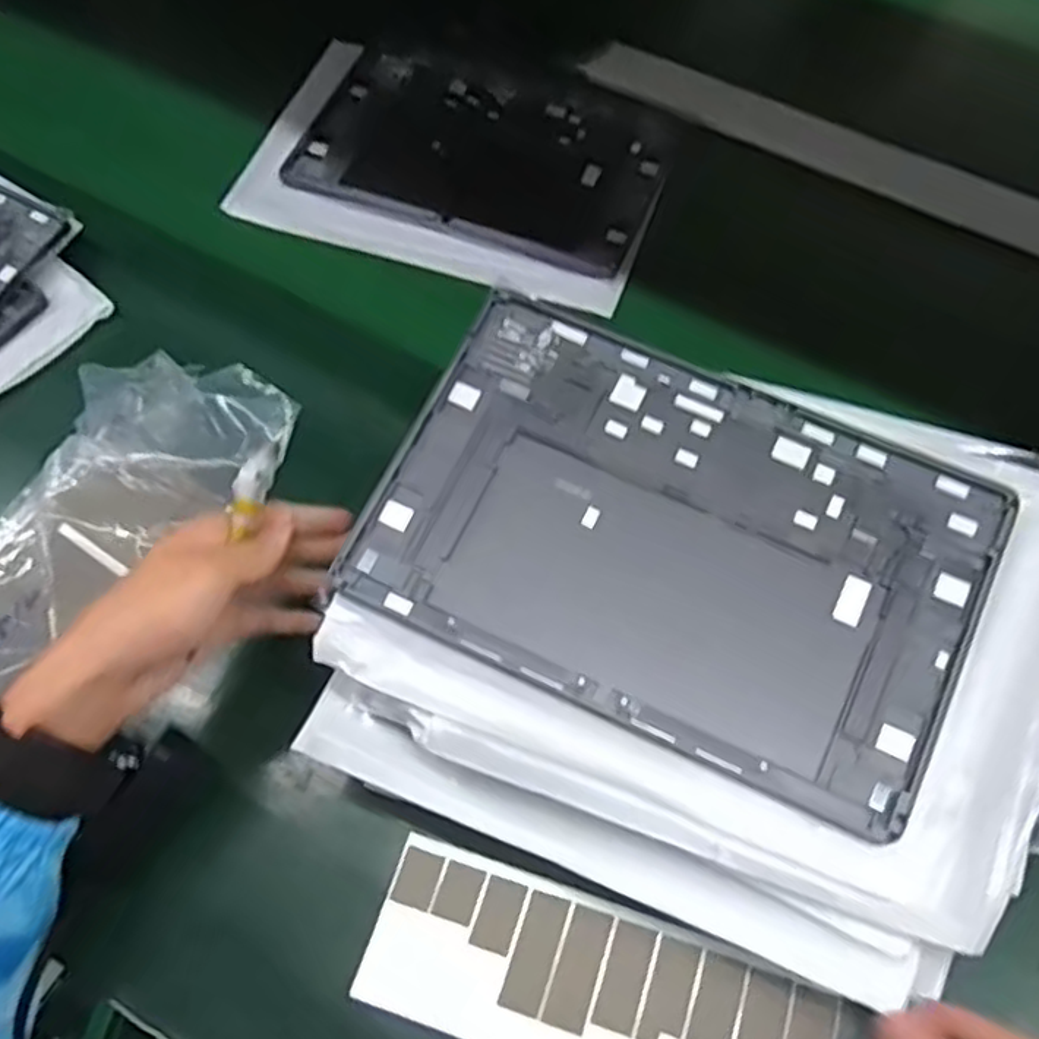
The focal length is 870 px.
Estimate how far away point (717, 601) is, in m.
0.38
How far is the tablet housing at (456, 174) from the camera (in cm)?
62.6
